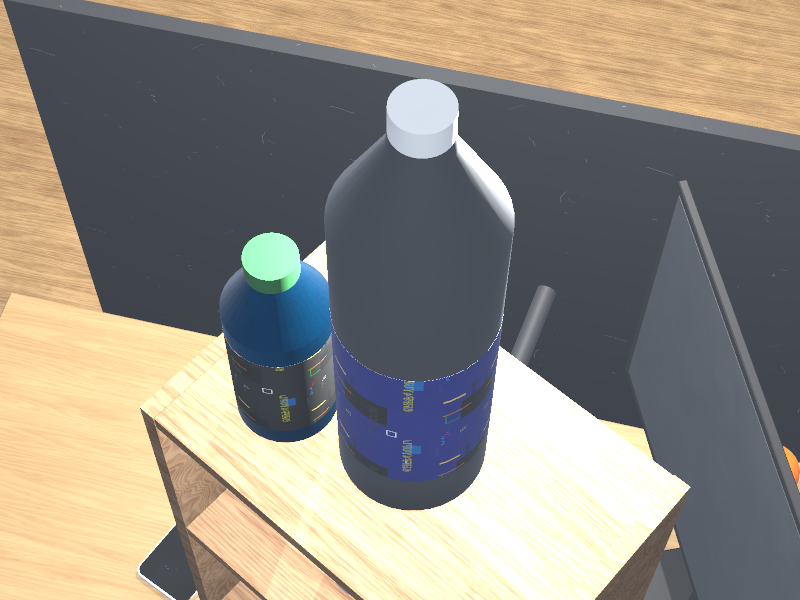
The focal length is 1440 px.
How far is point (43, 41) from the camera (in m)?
1.593
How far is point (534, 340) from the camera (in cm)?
161.0
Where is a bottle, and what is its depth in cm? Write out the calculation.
Location: (416, 303)
Edge pixels: (329, 300), (505, 289)
Apparent span = √((505 − 329)² + (300 − 289)²) = 176 px
Physical span ≈ 8.5 cm
Distance from the camera = focal length × physical span ÷ apparent span = 1440 × 8.5 ÷ 176 = 69.5 cm
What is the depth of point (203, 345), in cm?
167.3
